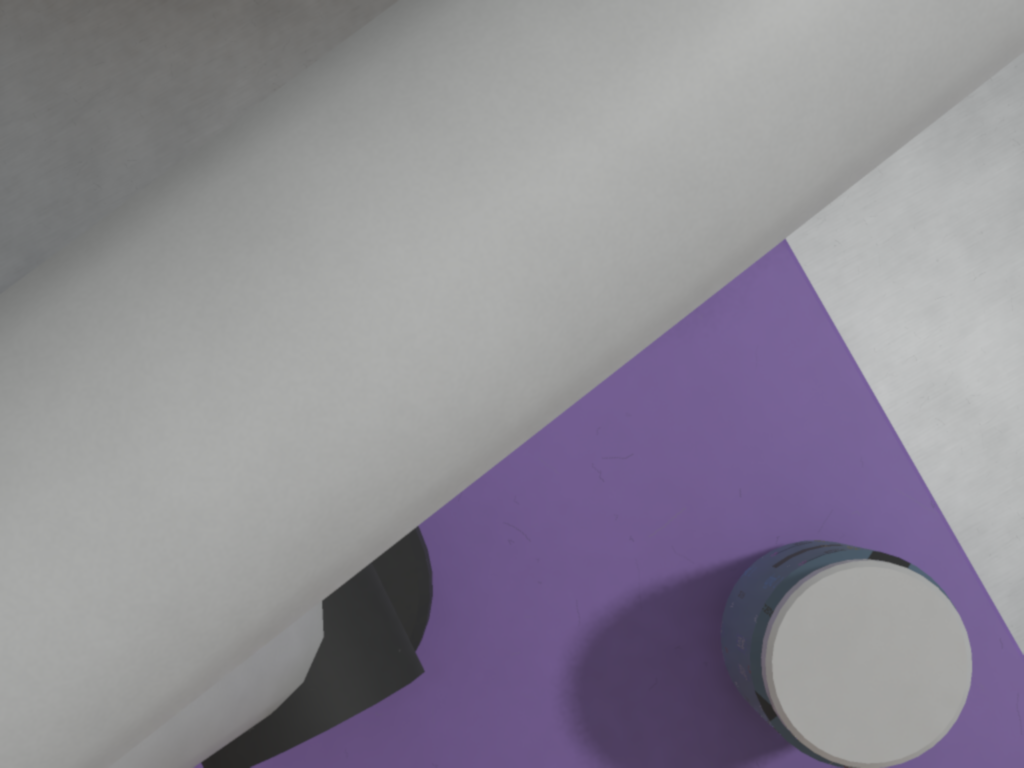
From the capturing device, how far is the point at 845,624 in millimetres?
641

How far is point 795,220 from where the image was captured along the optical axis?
0.274 metres

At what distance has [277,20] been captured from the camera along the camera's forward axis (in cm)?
167.6

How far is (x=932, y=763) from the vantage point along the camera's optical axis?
2.489 feet

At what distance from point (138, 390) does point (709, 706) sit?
1.808ft

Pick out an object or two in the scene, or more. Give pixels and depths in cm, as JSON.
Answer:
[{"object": "jar", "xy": [847, 652], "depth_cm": 64.1}]

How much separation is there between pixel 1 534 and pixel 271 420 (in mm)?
36

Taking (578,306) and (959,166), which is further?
(959,166)

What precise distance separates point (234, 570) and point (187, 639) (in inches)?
0.46

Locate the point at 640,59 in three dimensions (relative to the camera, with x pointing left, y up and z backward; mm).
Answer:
(-17, 43, -248)

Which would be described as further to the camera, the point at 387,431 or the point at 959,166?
the point at 959,166

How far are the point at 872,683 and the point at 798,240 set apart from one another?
105.8 centimetres

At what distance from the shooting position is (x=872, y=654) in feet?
2.102

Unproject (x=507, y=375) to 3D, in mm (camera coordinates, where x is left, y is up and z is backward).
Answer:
(1, 1, -253)

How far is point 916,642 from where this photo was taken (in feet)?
2.103

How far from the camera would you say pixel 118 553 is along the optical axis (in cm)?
23.9

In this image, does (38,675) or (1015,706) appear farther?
(1015,706)

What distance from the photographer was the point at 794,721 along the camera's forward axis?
640 millimetres
